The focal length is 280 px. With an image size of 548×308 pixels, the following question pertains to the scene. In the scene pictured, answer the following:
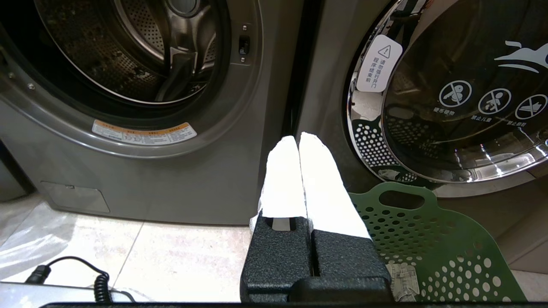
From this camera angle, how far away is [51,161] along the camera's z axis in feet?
2.270

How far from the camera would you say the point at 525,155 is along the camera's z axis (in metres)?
0.600

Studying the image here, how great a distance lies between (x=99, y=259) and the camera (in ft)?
2.519

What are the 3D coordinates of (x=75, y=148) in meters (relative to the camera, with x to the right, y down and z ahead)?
(-0.482, -0.013, 0.656)

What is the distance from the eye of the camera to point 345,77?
19.99 inches

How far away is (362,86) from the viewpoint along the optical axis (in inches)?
19.99

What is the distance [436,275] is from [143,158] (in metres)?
0.812

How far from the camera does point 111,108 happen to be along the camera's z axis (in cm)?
65.8

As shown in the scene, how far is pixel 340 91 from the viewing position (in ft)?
1.730

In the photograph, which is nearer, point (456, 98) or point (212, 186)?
point (456, 98)

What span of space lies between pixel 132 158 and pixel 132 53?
49.8 centimetres

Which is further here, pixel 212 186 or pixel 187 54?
pixel 187 54

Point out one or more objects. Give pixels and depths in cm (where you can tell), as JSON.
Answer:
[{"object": "coiled black cable", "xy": [100, 282]}, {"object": "pale tiled floor", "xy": [171, 252], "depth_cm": 80.8}]

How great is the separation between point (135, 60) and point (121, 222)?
555 mm

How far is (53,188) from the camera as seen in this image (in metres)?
0.768

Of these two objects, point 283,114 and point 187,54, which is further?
point 187,54

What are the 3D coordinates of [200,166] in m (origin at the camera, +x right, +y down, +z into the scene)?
(-0.191, 0.031, 0.696)

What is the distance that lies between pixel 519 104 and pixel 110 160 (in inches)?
34.91
